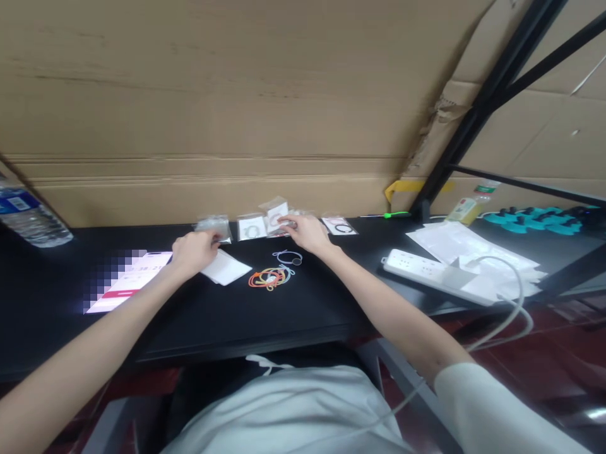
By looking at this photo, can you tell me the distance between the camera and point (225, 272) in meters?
0.376

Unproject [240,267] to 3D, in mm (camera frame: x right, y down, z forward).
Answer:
(-128, 108, 393)

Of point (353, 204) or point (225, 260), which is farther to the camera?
point (353, 204)

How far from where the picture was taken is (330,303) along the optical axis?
0.353 meters

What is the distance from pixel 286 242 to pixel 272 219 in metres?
0.105

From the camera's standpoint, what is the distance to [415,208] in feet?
2.121

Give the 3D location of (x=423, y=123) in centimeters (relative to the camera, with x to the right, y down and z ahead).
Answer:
(30.1, -34.1, 48.8)

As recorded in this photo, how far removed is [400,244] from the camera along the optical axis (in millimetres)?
531

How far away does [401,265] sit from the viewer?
0.411 metres

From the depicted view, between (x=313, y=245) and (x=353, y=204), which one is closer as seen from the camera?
(x=313, y=245)

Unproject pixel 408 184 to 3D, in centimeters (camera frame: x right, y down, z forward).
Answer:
(31.8, -16.9, 59.3)

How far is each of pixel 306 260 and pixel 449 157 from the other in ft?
1.765

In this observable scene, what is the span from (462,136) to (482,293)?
0.480m

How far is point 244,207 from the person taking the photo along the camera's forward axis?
1.720 ft

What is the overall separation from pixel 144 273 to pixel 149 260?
4.2cm

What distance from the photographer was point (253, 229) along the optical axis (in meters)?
0.508

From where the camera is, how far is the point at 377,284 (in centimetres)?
31.4

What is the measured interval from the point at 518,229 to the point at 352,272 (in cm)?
70.1

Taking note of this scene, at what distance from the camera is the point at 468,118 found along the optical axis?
0.463m

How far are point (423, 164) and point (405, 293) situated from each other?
0.433 meters
